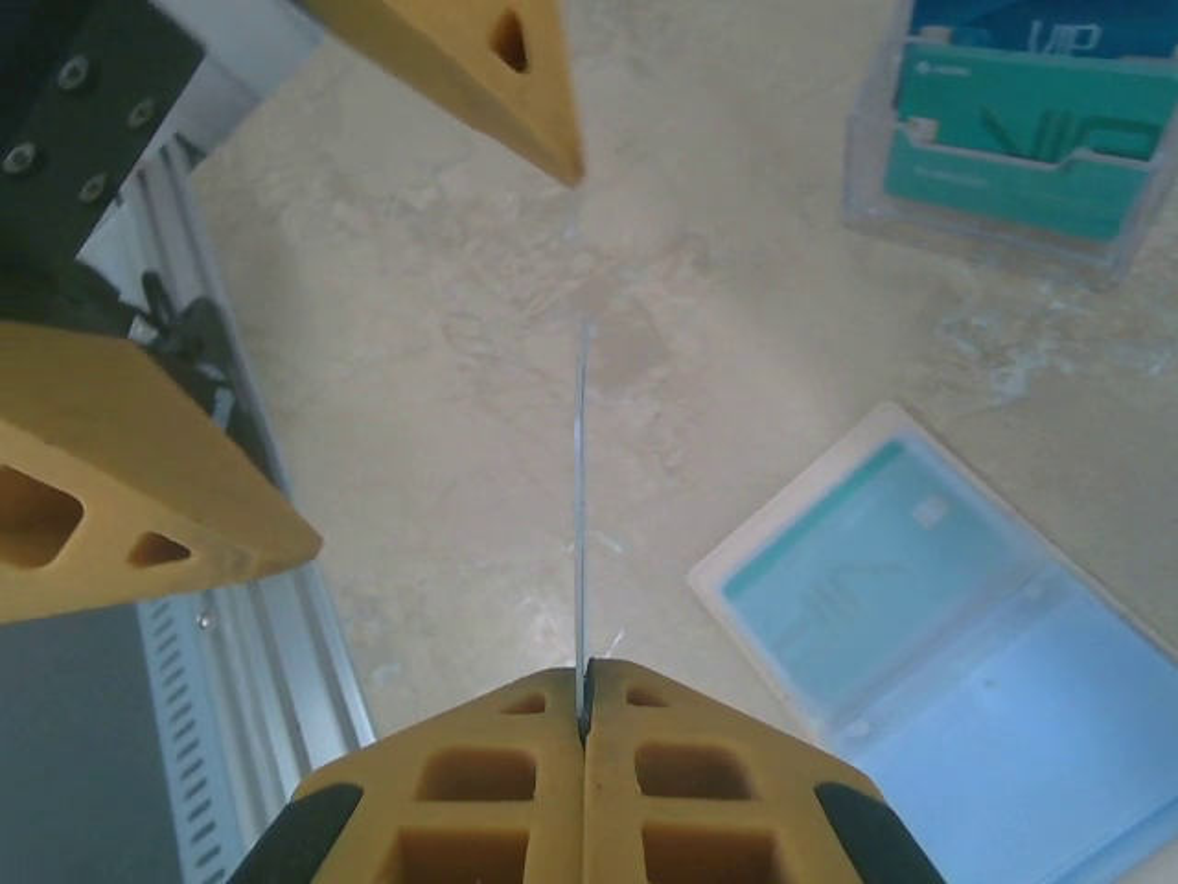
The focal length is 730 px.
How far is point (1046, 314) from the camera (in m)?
0.265
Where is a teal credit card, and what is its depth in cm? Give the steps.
Position in the image: (1044, 142)
Edge pixels: (1020, 224), (1043, 56)
Size in the image = √((1043 - 1020)² + (224 - 56)²) = 170 px
Physical size ≈ 5.7 cm
Depth = focal length × physical size / size in the image = 730 × 5.7 / 170 = 24.5 cm
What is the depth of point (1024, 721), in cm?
22.4
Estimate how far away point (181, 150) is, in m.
0.617
